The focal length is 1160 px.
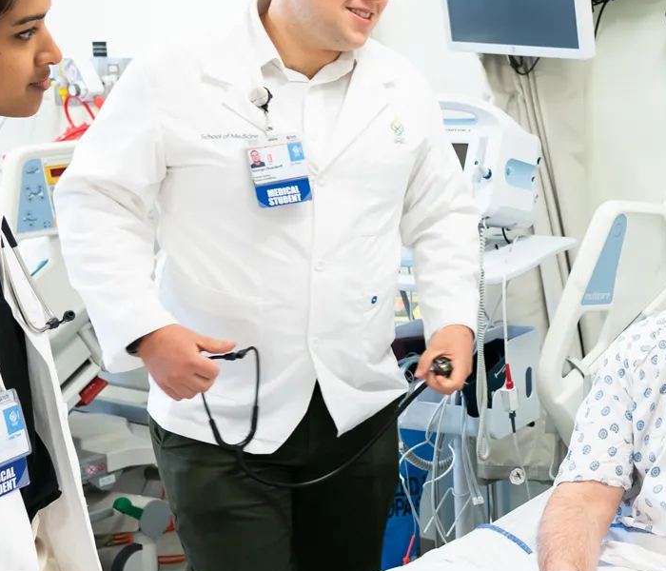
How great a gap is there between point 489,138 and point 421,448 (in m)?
0.90

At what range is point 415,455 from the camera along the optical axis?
3.05 m

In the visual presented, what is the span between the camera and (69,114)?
14.0 feet

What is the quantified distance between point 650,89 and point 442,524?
4.07ft

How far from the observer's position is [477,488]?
8.89 ft

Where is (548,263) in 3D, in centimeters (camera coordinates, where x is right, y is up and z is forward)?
(55, 6, 296)

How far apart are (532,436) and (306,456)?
1.01 meters

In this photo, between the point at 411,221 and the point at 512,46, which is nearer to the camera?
the point at 411,221

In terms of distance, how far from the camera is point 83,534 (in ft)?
4.70

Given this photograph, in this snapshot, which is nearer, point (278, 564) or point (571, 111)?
point (278, 564)

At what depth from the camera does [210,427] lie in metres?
1.89

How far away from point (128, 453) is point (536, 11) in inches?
63.6

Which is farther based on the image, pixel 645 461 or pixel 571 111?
pixel 571 111

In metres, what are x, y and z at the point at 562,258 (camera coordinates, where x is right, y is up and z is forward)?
(0.59, 0.07, 2.98)

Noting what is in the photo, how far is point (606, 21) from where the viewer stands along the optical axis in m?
2.98

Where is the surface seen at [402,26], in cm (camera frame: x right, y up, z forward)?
(21, 78, 342)

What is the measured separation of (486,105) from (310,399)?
3.65ft

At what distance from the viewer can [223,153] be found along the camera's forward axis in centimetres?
185

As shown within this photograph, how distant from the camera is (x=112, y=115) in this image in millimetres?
1873

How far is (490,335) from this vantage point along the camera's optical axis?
276cm

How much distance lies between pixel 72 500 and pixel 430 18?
227cm
